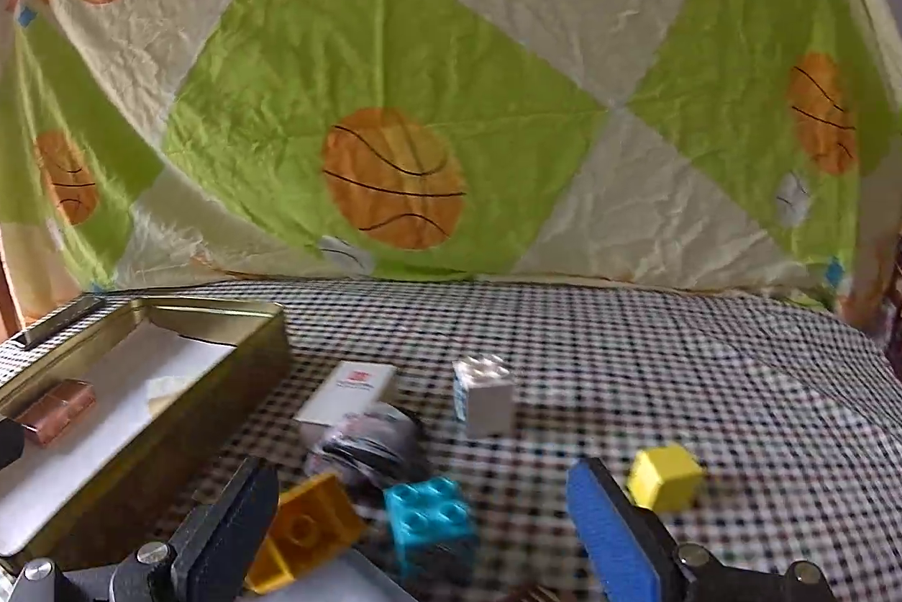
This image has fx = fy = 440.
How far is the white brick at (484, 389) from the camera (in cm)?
27.4
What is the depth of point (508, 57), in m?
0.370
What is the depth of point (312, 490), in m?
0.173
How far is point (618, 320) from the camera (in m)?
0.406
